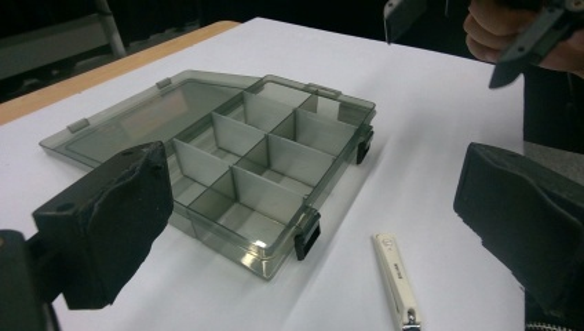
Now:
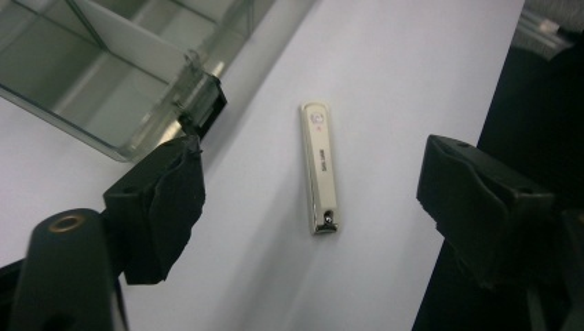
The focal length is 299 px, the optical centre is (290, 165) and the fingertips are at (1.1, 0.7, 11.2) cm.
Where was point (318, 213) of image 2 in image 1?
[402, 312]
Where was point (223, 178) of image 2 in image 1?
[321, 288]
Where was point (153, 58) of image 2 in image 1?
[274, 202]
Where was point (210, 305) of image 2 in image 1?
out of view
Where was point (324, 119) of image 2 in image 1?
[392, 243]
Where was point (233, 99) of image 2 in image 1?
[324, 232]
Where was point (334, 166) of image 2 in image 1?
[407, 277]
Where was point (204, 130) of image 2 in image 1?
[306, 250]
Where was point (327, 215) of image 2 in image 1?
[410, 314]
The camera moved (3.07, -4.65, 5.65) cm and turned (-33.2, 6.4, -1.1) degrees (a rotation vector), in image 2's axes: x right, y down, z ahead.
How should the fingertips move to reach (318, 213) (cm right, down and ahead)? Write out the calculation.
Same point in image 1: (402, 312)
Lens distortion: small
Corrected for the turn = (402, 312) rotated by (33.2, -6.4, 1.1) degrees = (355, 128)
Disparity in y = 128 − 213 = -85 px
Pixels from centre = 128 − 165 = -37 px
Depth = (focal length × move down − pixels from centre × move ahead) / disparity = (299 × (-4.65) − (-37) × 5.65) / (-85) = (-1390.35 − (-209.05)) / (-85) = -1181.3 / (-85) = 13.9 cm
Right of the camera = (x − centre x) × depth / focal length = (318 − 290) × 13.9 / 299 = 1.3 cm
Down from the camera = (y − centre y) × depth / focal length = (213 − 165) × 13.9 / 299 = 2.2 cm
Offset = (right, down, depth) − fingertips = (1.3, 2.2, 13.9) − (1.1, 0.7, 11.2) = (0.2, 1.5, 2.7) cm
Between the fingers? no
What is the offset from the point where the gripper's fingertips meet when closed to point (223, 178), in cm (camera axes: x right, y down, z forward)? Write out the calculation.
Same point in image 1: (321, 288)
Lens distortion: small
Corrected for the turn = (321, 288) rotated by (33.2, -6.4, 1.1) degrees = (285, 108)
Disparity in y = 108 − 178 = -70 px
Pixels from centre = 108 − 165 = -57 px
Depth = (focal length × move down − pixels from centre × move ahead) / disparity = (299 × (-4.65) − (-57) × 5.65) / (-70) = (-1390.35 − (-322.05)) / (-70) = -1068.3 / (-70) = 15.3 cm
Right of the camera = (x − centre x) × depth / focal length = (223 − 290) × 15.3 / 299 = -3.4 cm
Down from the camera = (y − centre y) × depth / focal length = (178 − 165) × 15.3 / 299 = 0.7 cm
Offset = (right, down, depth) − fingertips = (-3.4, 0.7, 15.3) − (1.1, 0.7, 11.2) = (-4.5, 0.0, 4.1) cm
Between the fingers? no
